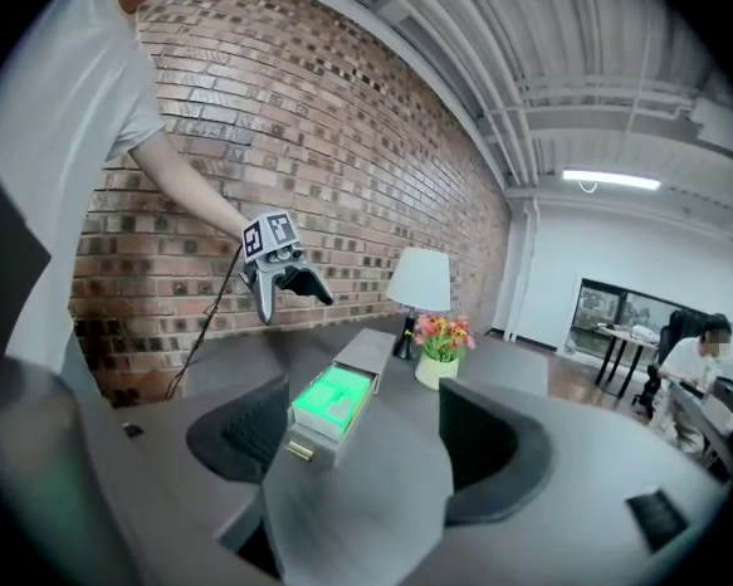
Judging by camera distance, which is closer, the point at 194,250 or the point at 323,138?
the point at 194,250

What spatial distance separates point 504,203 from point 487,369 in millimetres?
3123

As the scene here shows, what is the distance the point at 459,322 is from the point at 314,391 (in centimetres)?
39.4

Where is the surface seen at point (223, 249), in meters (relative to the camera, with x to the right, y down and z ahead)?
(-0.438, -0.131, 0.488)

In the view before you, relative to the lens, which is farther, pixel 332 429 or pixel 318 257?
pixel 318 257

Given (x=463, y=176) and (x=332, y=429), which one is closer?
(x=332, y=429)

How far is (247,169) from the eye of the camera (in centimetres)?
46.7

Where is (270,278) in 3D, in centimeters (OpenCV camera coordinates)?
(-15.4, -2.3, 28.6)

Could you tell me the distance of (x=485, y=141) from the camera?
1624 mm

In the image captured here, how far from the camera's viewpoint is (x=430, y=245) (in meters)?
1.216

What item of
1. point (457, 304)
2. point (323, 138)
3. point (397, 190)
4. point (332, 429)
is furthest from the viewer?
point (457, 304)

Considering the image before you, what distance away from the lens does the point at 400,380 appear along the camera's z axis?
497mm

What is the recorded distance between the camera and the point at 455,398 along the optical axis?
0.072 meters

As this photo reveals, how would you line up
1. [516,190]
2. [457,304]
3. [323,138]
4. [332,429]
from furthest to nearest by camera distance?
1. [516,190]
2. [457,304]
3. [323,138]
4. [332,429]

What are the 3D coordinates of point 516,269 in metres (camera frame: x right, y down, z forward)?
(2.756, -0.410, 2.982)

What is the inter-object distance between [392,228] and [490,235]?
1.939 metres

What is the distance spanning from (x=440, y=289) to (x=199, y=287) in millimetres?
725

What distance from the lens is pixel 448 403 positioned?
7.8cm

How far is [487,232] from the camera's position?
6.613 ft

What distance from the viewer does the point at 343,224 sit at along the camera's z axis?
29.61 inches

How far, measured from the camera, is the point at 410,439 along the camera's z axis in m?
0.308

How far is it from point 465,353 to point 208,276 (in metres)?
0.954

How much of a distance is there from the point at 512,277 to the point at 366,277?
3.458 meters
